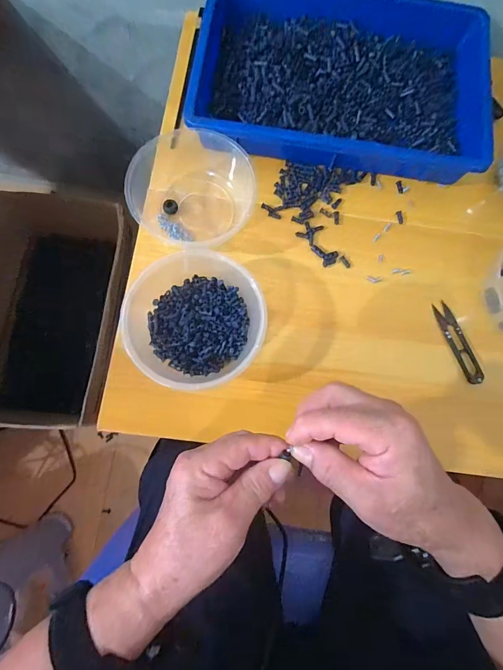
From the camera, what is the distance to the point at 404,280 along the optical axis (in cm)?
42.9

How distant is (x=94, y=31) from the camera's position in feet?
1.849

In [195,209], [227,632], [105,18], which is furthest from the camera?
[105,18]

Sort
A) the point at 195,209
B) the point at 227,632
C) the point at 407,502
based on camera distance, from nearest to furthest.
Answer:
the point at 407,502 < the point at 227,632 < the point at 195,209

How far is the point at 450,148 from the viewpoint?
449 millimetres

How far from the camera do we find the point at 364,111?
0.457 metres

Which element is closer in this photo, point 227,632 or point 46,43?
point 227,632

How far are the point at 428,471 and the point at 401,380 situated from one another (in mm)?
208

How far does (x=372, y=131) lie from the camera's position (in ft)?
1.453

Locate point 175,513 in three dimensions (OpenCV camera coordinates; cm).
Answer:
(-4.9, 11.6, 23.6)

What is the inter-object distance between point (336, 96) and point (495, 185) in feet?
0.820

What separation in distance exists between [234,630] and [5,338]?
2.633ft

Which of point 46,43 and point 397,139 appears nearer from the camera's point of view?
point 397,139

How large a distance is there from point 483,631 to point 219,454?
0.796 ft

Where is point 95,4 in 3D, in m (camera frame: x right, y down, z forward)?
(-0.233, -0.496, 0.526)

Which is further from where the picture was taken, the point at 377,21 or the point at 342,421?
the point at 377,21

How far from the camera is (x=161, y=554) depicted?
22.9 cm

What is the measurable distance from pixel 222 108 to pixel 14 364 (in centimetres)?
77.2

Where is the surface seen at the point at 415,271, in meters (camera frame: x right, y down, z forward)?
(0.202, -0.079, 0.429)

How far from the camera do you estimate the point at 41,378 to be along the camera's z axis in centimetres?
92.8

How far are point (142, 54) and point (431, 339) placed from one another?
2.062 ft

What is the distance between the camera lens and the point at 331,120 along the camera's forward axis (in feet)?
1.468

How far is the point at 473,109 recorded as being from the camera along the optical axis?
433 mm
